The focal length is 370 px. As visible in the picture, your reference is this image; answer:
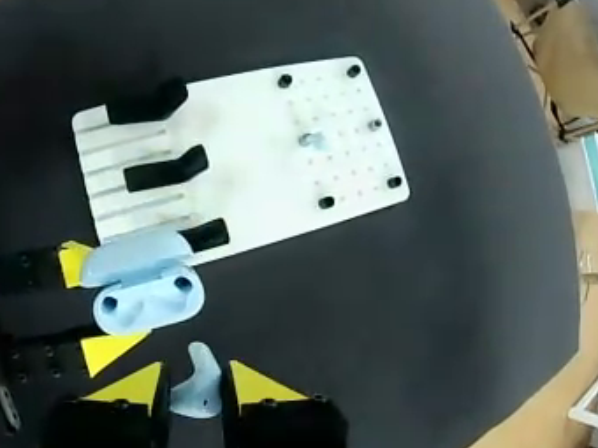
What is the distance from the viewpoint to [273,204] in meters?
0.325

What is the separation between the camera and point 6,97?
0.843ft

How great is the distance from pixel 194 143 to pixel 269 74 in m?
0.102

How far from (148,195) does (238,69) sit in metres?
0.150

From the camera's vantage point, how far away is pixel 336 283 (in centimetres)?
34.6

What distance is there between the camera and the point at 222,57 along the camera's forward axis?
12.98 inches

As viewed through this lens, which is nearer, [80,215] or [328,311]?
[80,215]

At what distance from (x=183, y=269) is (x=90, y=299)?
179 mm

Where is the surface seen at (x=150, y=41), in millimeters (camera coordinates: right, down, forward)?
(-134, -180, 308)

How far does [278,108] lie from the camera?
0.336 m

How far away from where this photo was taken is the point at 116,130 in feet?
0.932

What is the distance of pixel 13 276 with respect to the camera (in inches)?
5.34

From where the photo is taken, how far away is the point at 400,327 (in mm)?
367

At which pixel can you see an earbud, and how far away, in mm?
(197, 392), 93 mm

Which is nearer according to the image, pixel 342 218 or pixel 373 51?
pixel 342 218

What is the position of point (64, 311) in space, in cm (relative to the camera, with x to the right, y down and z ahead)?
(-19.5, 7.6, 26.4)

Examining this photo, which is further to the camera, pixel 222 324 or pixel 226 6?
pixel 226 6

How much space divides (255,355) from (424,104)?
1.073 ft
